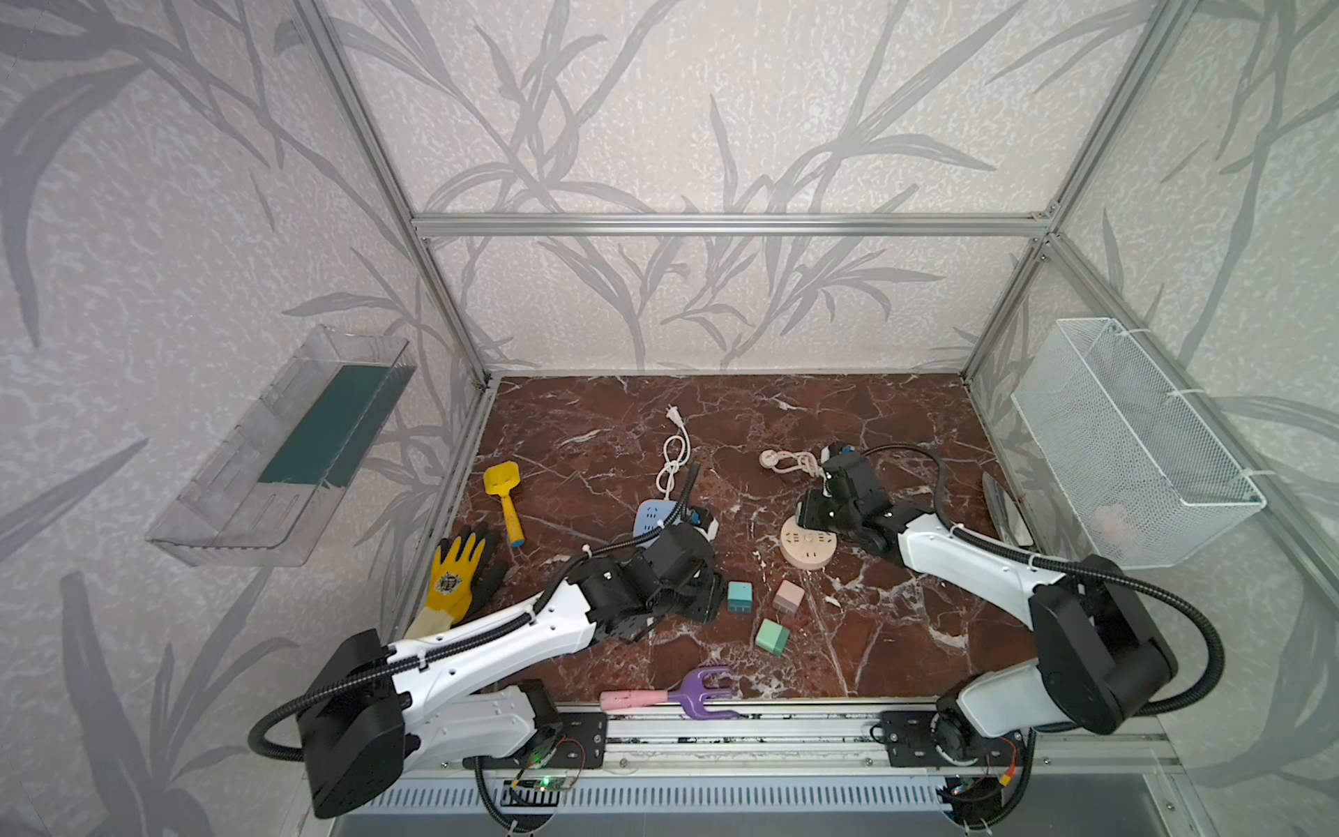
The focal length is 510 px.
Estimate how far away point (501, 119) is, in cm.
84.4
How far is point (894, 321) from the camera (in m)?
1.183
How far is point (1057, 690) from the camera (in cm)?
46.8
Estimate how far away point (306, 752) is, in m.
0.434
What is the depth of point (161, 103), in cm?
54.1
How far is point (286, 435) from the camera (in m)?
0.700
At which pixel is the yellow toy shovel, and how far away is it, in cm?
(498, 480), 102.6 cm
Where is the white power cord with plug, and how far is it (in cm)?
(676, 449), 109.7 cm
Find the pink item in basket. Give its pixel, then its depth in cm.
(1111, 521), 76.1 cm
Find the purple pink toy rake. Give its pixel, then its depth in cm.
(694, 692), 78.6 cm
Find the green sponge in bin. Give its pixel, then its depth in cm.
(332, 441), 64.1 cm
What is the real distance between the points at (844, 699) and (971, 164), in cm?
92.6
